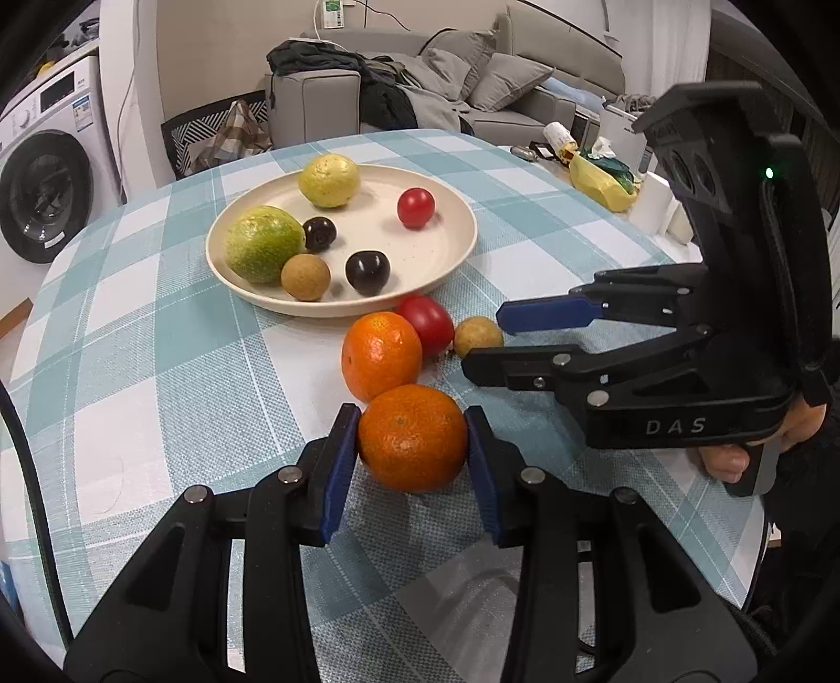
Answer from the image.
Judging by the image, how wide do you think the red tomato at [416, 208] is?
0.03 metres.
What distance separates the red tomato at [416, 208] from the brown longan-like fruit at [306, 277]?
0.11 metres.
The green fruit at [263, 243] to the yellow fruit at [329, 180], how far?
0.10 metres.
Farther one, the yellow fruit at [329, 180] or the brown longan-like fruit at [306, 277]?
The yellow fruit.
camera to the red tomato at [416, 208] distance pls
0.23 metres.
